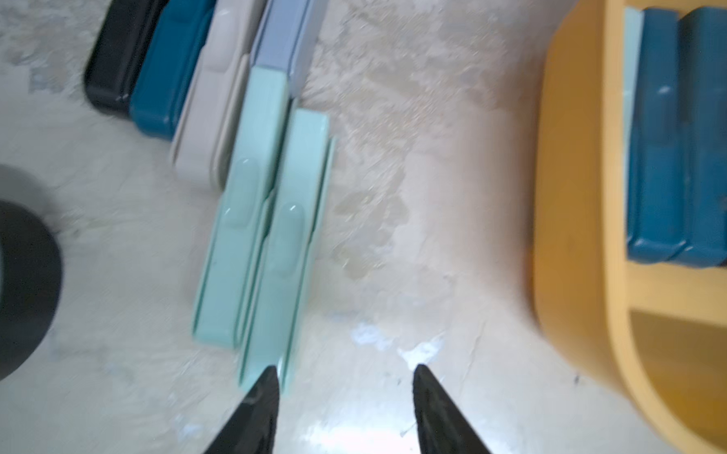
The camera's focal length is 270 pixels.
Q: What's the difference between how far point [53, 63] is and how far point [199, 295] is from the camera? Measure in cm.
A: 3.6 cm
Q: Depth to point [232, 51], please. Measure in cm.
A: 15.1 cm
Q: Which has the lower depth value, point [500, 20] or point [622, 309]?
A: point [622, 309]
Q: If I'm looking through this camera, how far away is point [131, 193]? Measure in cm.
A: 16.7 cm
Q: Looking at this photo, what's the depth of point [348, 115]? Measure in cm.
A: 18.5 cm
